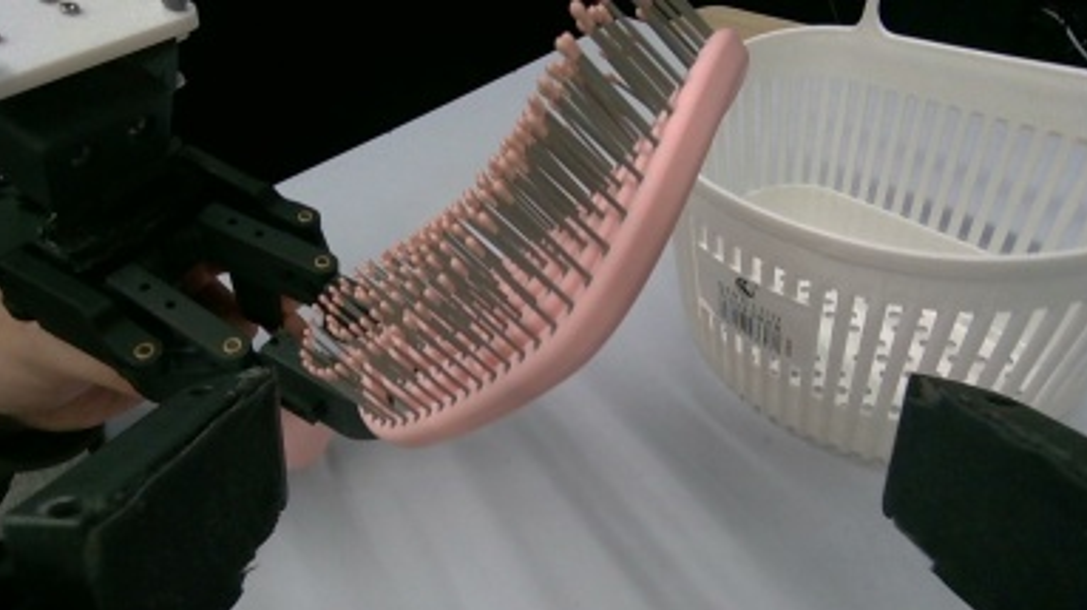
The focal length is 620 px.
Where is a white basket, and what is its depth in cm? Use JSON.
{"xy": [892, 146], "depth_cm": 24.4}
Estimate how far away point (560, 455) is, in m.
0.256
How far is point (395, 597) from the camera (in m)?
0.232
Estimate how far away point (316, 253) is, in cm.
20.2
